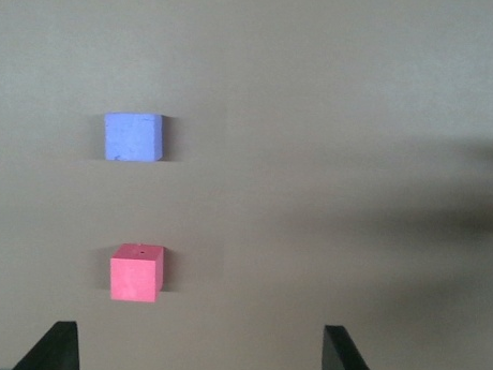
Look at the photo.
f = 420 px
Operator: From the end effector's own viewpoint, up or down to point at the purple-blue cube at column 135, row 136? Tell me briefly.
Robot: Up, in the image.
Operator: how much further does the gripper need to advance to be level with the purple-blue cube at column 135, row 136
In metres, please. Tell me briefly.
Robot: 0.359 m or so.
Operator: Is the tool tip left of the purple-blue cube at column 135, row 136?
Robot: nope
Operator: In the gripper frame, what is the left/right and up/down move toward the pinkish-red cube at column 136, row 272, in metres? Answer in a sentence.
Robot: The in-plane displacement from the gripper axis to the pinkish-red cube at column 136, row 272 amounts to 0.110 m to the left and 0.079 m down.
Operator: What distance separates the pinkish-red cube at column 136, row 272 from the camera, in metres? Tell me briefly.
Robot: About 0.549 m from the camera.
